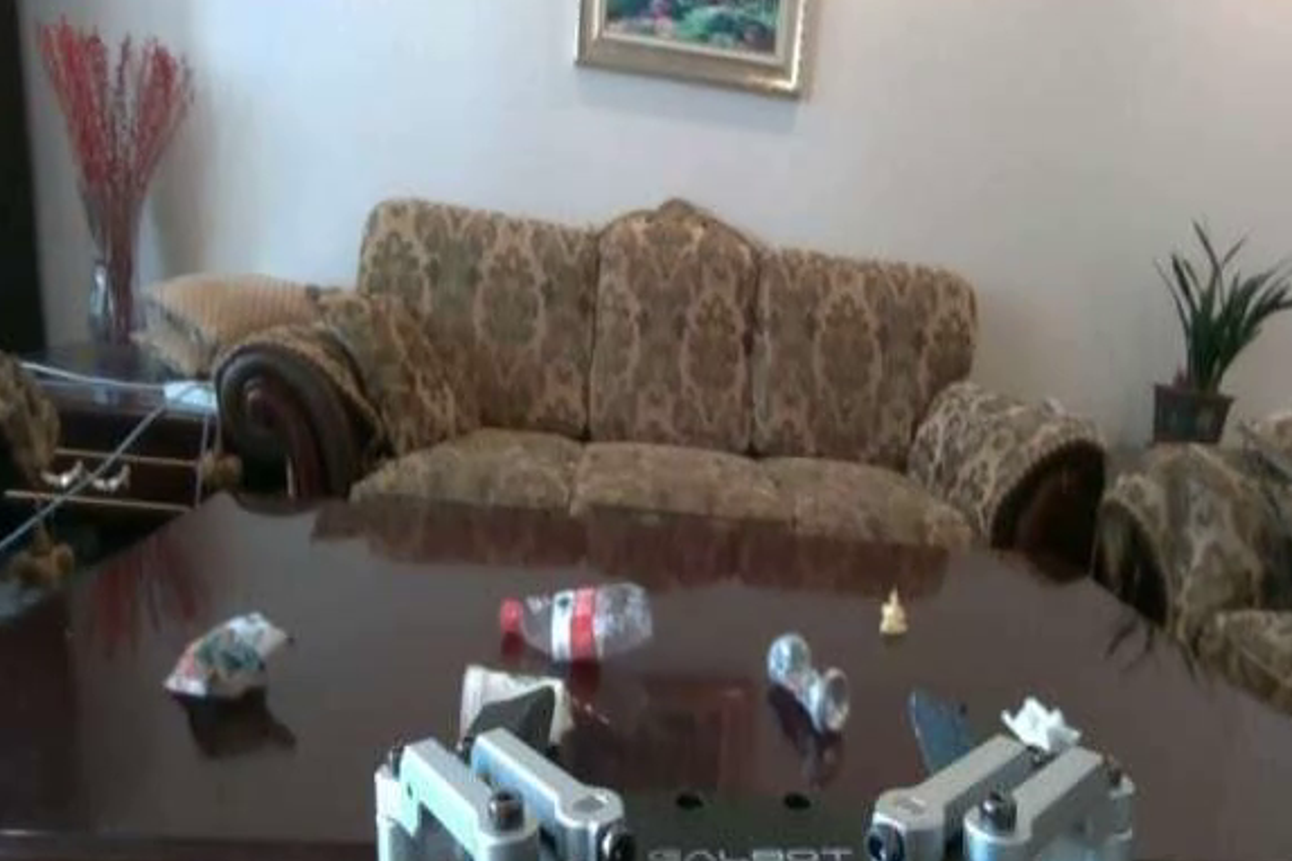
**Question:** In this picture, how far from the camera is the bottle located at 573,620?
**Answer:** about 930 millimetres

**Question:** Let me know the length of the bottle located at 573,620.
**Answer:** about 205 millimetres

